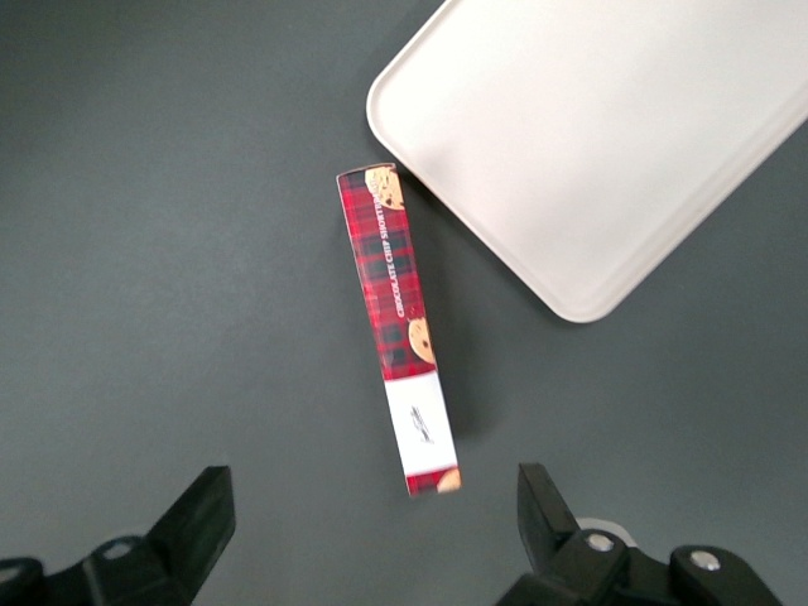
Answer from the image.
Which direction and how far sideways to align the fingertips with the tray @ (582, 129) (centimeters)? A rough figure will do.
right by 15
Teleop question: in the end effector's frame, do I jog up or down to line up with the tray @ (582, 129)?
up
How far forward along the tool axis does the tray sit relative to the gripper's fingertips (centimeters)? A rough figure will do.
26
